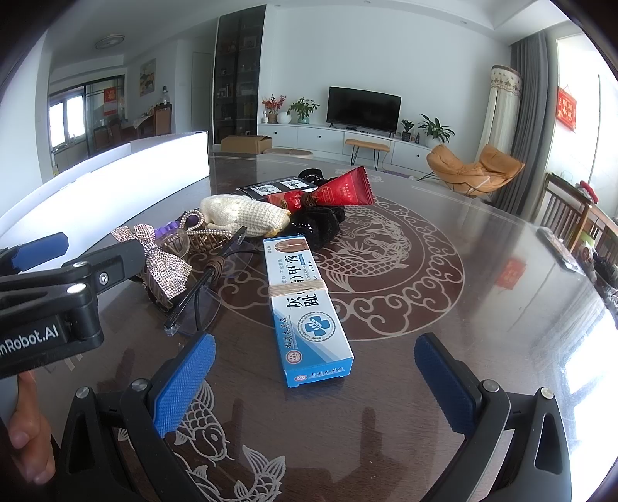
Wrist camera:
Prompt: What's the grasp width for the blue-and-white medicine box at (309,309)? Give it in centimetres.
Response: 4.1cm.

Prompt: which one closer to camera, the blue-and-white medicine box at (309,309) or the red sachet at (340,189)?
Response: The blue-and-white medicine box.

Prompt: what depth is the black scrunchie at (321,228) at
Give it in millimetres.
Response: 243mm.

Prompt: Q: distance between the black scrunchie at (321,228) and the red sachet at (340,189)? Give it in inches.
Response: 2.0in.

